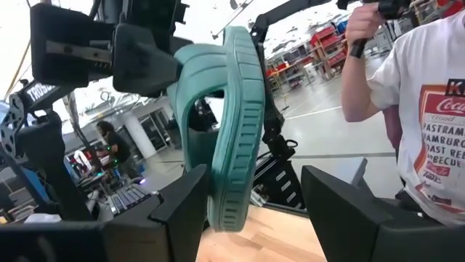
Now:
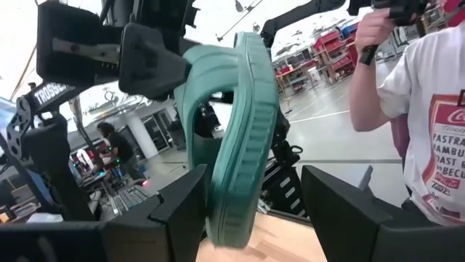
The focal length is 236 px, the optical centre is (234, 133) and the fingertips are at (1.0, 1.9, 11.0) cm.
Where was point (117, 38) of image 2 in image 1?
[109, 36]
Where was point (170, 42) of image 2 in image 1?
[161, 42]
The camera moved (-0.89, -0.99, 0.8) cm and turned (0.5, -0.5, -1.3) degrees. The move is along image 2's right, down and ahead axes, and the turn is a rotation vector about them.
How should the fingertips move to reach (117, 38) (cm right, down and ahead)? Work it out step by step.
Same point in image 1: (109, 36)
Lens distortion: small
Corrected for the turn = (109, 36) rotated by (-0.5, 0.5, 1.3) degrees = (114, 36)
Disparity in x = 114 - 117 = -3 px, too small to triangulate
Estimated depth ≈ 20.6 cm
Right of the camera ≈ -10.4 cm
Down from the camera ≈ -8.3 cm
Offset = (right, down, depth) - fingertips = (-10.4, -8.3, 20.6) - (1.0, 1.9, 11.0) = (-11.4, -10.2, 9.6) cm
Between the fingers? no
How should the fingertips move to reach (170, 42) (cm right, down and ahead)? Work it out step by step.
Same point in image 1: (161, 42)
Lens distortion: small
Corrected for the turn = (161, 42) rotated by (-0.5, 0.5, 1.3) degrees = (166, 43)
Disparity in x = 166 - 170 = -4 px, too small to triangulate
Estimated depth ≈ 24.0 cm
Right of the camera = (x - centre x) × depth / focal length = (170 - 234) × 24.0 / 236 = -6.5 cm
Down from the camera = (y - centre y) × depth / focal length = (42 - 133) × 24.0 / 236 = -9.3 cm
Offset = (right, down, depth) - fingertips = (-6.5, -9.3, 24.0) - (1.0, 1.9, 11.0) = (-7.5, -11.2, 13.0) cm
Between the fingers? no
